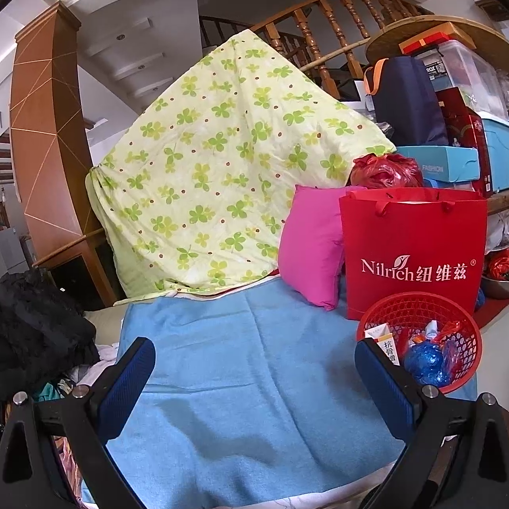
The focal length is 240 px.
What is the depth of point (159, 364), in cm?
66.4
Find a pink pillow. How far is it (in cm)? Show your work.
Position in the image: (312, 249)
Edge pixels: (303, 295), (329, 188)
Apparent size = √((329 − 303)² + (295 − 188)²) = 110 px
Real size ≈ 35.0 cm
Distance = focal length × real size / apparent size = 240 × 35.0 / 110 = 76.4 cm
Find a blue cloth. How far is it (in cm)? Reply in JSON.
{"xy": [254, 407], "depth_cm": 44.4}
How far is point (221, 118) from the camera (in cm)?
107.9
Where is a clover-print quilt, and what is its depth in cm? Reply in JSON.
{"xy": [190, 197], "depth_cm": 116.9}
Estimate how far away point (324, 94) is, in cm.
81.0
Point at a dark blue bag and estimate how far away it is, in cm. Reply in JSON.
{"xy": [404, 99], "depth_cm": 53.9}
